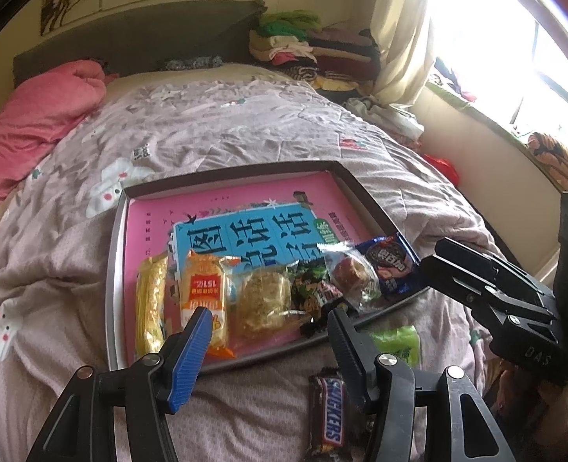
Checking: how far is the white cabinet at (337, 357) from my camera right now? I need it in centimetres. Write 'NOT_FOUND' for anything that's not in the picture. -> NOT_FOUND
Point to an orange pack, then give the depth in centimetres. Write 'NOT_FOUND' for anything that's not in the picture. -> (202, 290), 18.6cm
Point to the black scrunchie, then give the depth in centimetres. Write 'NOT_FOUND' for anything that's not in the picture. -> NOT_FOUND
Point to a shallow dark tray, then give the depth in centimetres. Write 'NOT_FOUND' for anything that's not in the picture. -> (117, 255), 20.1cm
